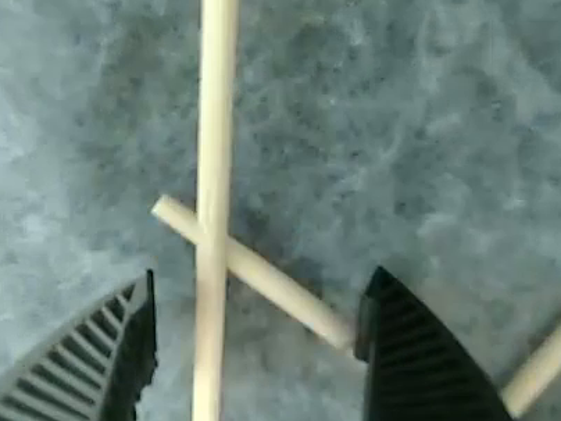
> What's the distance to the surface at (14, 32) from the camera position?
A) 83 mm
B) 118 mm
B
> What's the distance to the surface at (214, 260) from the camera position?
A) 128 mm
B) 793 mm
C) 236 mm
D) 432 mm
A
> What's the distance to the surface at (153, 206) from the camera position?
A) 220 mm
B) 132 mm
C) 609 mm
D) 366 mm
B
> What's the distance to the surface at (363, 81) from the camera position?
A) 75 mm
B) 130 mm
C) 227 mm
B
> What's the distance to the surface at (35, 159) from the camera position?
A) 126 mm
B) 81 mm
A
